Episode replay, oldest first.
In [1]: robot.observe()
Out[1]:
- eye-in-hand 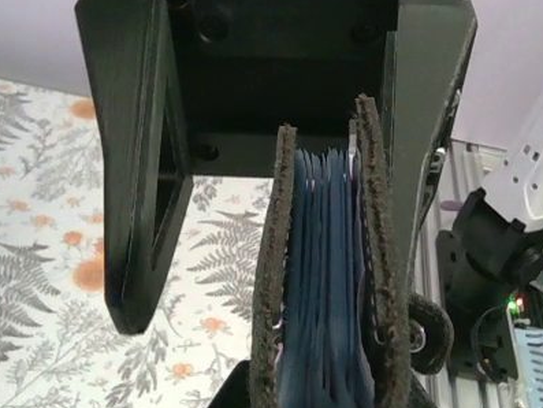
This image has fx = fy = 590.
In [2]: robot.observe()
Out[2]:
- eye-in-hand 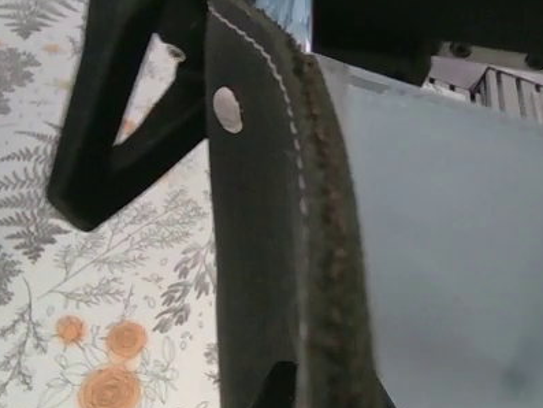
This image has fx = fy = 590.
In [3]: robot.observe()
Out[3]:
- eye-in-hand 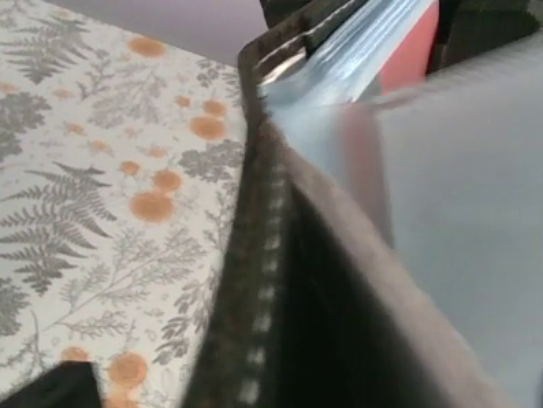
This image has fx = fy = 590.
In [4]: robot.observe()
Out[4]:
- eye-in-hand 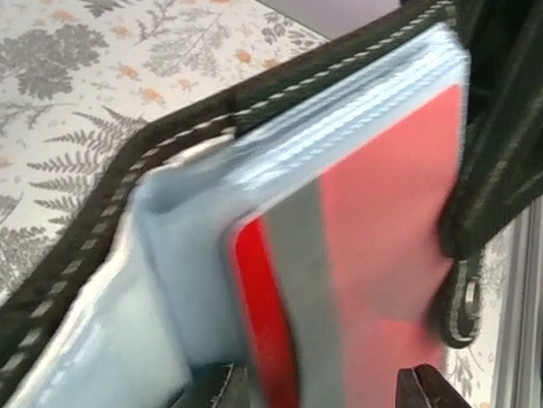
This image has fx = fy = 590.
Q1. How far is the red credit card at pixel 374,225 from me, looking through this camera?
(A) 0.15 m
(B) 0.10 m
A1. B

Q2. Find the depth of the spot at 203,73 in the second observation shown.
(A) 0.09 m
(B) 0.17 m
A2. B

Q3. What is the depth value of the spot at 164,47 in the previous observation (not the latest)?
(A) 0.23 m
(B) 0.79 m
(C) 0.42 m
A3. B

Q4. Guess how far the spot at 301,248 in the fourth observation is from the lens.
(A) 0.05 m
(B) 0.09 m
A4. B

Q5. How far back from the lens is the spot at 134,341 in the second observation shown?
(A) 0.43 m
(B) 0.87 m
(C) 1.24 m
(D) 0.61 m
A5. A

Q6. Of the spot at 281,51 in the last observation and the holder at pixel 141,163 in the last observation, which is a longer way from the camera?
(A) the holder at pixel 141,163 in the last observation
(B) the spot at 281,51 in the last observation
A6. B

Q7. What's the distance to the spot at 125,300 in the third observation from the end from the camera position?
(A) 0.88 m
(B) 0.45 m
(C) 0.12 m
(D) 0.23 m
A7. B

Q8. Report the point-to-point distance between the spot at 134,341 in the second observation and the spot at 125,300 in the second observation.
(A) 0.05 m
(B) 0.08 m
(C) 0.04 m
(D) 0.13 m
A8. C

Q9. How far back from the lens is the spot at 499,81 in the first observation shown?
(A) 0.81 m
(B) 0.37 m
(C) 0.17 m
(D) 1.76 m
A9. A

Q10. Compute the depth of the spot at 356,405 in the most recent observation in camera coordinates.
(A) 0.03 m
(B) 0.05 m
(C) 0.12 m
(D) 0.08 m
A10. C

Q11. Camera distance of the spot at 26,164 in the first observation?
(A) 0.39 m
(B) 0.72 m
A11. B

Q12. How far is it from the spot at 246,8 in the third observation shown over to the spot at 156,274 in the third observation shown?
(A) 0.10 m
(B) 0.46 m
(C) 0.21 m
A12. B

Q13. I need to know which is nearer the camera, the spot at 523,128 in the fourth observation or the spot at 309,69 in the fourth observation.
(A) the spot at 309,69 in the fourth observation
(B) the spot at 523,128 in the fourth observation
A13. A

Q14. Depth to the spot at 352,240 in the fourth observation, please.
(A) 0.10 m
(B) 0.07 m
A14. A

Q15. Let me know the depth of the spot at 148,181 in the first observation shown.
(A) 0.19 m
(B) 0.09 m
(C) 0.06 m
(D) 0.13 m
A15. D

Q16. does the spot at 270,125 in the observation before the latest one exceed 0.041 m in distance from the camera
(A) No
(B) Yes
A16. B

